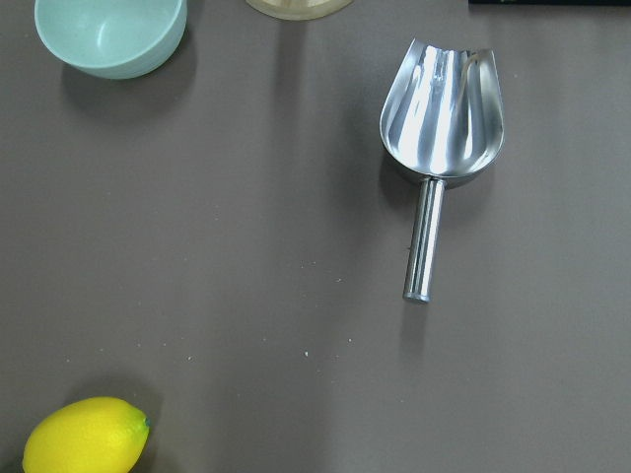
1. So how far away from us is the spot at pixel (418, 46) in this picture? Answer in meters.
0.391
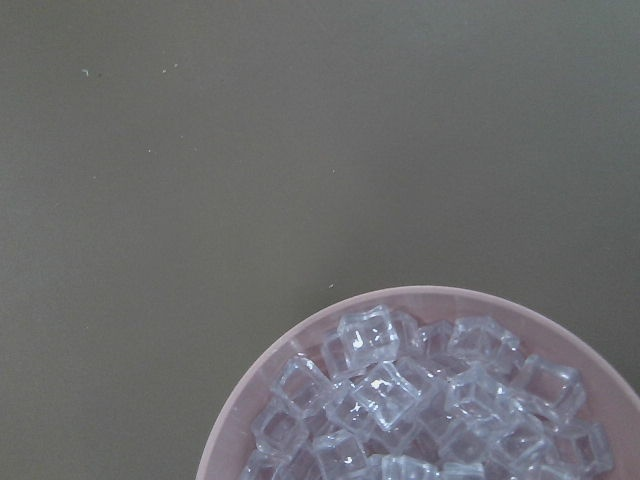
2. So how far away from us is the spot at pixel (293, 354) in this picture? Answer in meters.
0.223
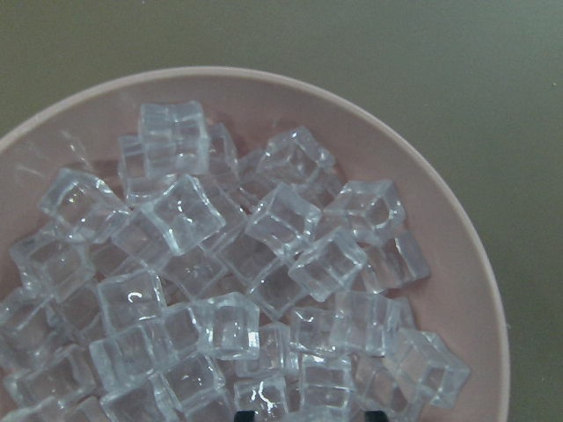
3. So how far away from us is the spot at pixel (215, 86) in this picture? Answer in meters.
0.148
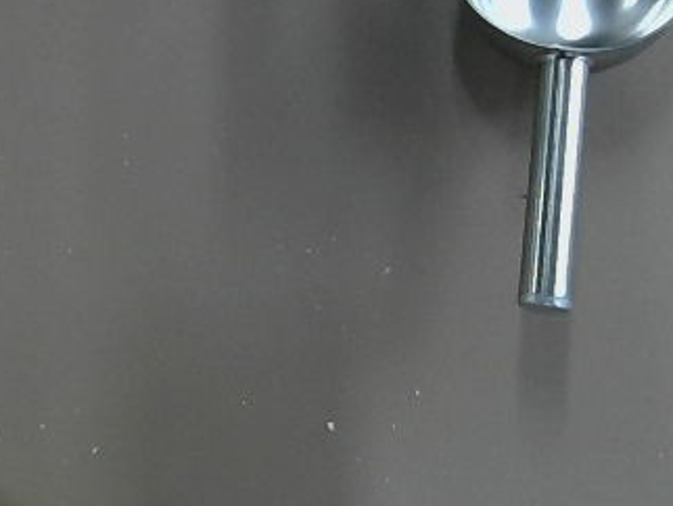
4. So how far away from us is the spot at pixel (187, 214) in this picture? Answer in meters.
0.407
